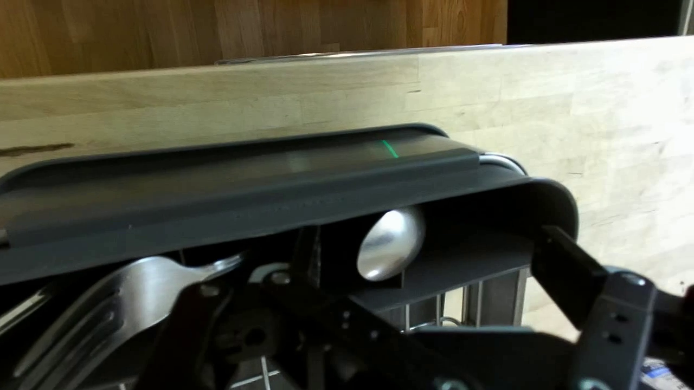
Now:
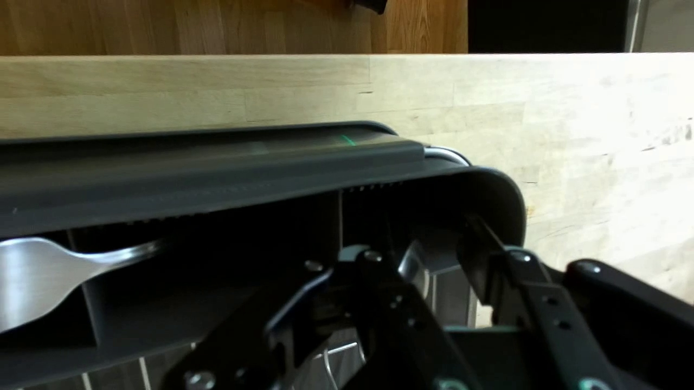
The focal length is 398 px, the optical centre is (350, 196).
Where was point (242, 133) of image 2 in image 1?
[302, 140]
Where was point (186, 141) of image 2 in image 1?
[254, 150]
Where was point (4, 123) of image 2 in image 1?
[93, 135]
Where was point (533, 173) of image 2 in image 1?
[579, 164]
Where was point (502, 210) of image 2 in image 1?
[554, 216]
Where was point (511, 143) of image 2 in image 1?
[557, 134]
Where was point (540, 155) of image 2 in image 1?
[587, 146]
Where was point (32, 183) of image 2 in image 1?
[140, 202]
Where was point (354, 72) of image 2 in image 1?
[403, 72]
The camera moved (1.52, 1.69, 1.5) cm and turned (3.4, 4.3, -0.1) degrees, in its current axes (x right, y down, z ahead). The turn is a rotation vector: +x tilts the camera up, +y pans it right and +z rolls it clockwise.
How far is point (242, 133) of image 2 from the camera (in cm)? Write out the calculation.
In image 1: (302, 140)
Lens distortion: small
Without the rotation = (302, 140) rotated by (-3.4, -4.3, 0.1) degrees = (272, 163)
Parallax in x = 272 - 242 = 30 px
Pixels from centre = 272 - 350 = -78 px
Depth = (focal length · move right - pixels from centre · move ahead) / parallax = (398 · 1.52 - (-78) · 1.5) / 30 = (604.96 - (-117)) / 30 = 721.96 / 30 = 24.1 cm
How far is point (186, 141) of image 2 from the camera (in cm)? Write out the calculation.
In image 1: (254, 150)
Lens distortion: small
Without the rotation = (254, 150) rotated by (-3.4, -4.3, 0.1) degrees = (222, 173)
Parallax in x = 222 - 186 = 36 px
Pixels from centre = 222 - 350 = -128 px
Depth = (focal length · move right - pixels from centre · move ahead) / parallax = (398 · 1.52 - (-128) · 1.5) / 36 = (604.96 - (-192)) / 36 = 796.96 / 36 = 22.1 cm
